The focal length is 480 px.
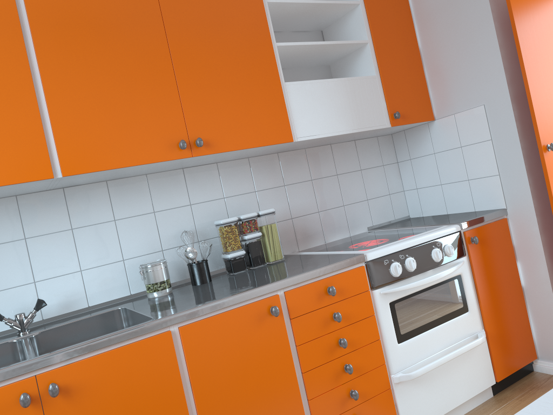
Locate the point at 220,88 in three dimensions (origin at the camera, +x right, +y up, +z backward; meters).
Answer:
(-0.18, 0.50, -2.11)

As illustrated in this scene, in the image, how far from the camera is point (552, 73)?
7.64ft

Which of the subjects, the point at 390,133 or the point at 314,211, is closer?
the point at 314,211

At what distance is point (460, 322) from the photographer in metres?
2.23

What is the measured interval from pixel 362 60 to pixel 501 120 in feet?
2.58

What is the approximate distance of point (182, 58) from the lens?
2.04 m

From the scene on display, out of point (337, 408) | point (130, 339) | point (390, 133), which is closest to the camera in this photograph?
point (130, 339)

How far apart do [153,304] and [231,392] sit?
1.54ft

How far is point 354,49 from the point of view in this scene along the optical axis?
2660 millimetres

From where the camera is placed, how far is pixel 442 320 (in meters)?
2.18

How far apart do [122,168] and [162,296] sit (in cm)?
57

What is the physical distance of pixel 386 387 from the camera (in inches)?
78.1

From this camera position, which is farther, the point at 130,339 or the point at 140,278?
the point at 140,278

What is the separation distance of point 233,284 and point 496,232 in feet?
4.58

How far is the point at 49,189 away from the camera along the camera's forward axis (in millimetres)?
2069

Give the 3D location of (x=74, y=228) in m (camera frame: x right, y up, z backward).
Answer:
(-0.82, -0.11, -2.10)

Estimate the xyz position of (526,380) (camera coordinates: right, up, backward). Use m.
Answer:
(1.34, -0.90, -2.42)

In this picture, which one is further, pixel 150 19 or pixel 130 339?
pixel 150 19

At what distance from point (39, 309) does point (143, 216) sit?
0.60m

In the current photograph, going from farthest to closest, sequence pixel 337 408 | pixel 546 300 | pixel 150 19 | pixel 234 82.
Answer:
pixel 546 300 > pixel 234 82 > pixel 150 19 > pixel 337 408

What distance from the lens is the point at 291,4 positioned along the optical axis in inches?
94.0

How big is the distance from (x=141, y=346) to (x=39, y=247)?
79 centimetres

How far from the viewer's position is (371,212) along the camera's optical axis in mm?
2920
